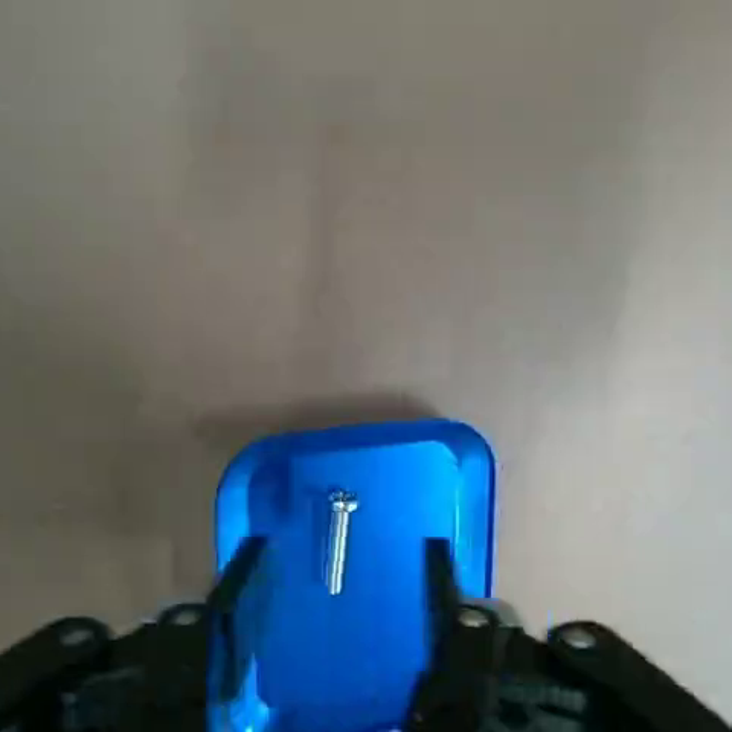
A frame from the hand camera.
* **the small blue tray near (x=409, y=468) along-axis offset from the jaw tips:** 3.4 cm.
